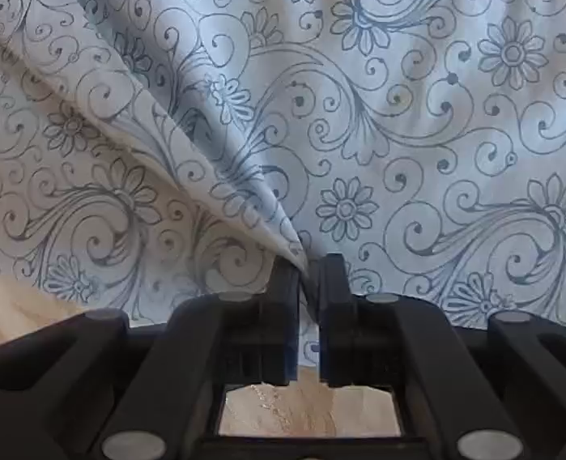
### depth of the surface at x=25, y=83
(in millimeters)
199 mm

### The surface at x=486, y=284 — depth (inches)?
6.5 in

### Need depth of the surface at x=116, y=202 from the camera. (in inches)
7.4 in

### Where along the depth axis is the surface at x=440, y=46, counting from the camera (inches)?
6.7 in

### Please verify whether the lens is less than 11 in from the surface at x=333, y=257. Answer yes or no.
Yes

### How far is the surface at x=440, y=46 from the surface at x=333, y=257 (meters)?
0.071 m

